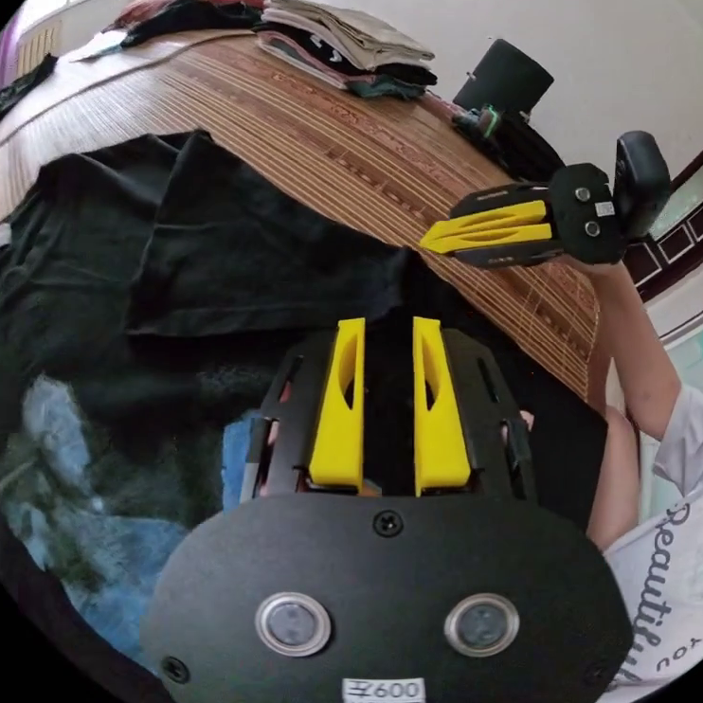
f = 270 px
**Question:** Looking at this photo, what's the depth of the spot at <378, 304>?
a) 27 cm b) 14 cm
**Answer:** a)

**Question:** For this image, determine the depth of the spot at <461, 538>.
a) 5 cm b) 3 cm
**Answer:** a)

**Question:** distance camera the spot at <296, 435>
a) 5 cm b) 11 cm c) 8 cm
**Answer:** c)

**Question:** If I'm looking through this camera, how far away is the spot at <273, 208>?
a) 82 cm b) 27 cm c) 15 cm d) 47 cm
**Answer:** b)

